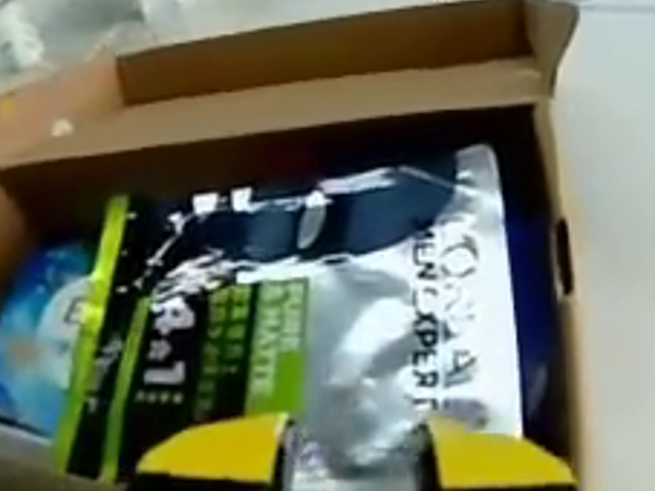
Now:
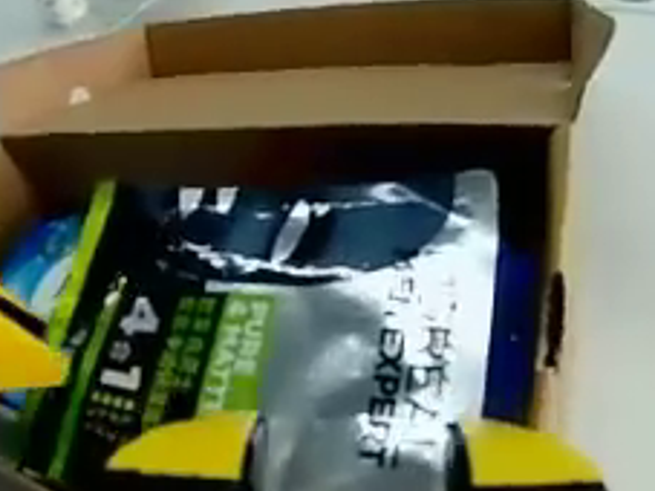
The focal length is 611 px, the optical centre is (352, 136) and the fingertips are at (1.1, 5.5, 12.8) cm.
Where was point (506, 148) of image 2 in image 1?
[495, 129]
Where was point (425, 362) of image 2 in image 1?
[458, 314]
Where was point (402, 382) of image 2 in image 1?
[440, 334]
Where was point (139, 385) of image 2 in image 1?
[185, 378]
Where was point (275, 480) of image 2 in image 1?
[337, 440]
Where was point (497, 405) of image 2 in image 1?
[531, 343]
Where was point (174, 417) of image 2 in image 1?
[219, 407]
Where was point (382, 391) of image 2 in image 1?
[423, 344]
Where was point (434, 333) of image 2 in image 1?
[461, 289]
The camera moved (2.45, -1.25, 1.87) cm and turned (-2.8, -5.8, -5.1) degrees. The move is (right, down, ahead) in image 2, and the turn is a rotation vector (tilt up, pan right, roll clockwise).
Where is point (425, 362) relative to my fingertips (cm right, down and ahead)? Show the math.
Match in image 1: (458, 314)
Lens distortion: small
Corrected for the turn = (458, 314) rotated by (2.8, 5.8, 5.1) degrees = (506, 297)
Parallax in x = 506 - 425 = 81 px
Pixels from centre = 506 - 352 = 154 px
Depth = (focal length * move right - pixels from centre * move ahead) / parallax = (611 * 2.45 - 154 * 1.87) / 81 = (1496.95 - 287.98) / 81 = 1208.97 / 81 = 14.9 cm
Right of the camera: about 1.9 cm
Down from the camera: about 5.8 cm
Offset = (right, down, depth) - fingertips = (1.9, 5.8, 14.9) - (1.1, 5.5, 12.8) = (0.8, 0.3, 2.1) cm
Would the fingertips close on that exact spot? no
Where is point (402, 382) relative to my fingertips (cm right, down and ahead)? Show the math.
Match in image 1: (440, 334)
Lens distortion: noticeable, but triangulation still works here
Corrected for the turn = (440, 334) rotated by (2.8, 5.8, 5.1) degrees = (486, 315)
Parallax in x = 486 - 402 = 84 px
Pixels from centre = 486 - 352 = 134 px
Depth = (focal length * move right - pixels from centre * move ahead) / parallax = (611 * 2.45 - 134 * 1.87) / 84 = (1496.95 - 250.58) / 84 = 1246.37 / 84 = 14.8 cm
Right of the camera: about 1.3 cm
Down from the camera: about 6.4 cm
Offset = (right, down, depth) - fingertips = (1.3, 6.4, 14.8) - (1.1, 5.5, 12.8) = (0.2, 0.9, 2.0) cm
Would the fingertips close on that exact spot? no
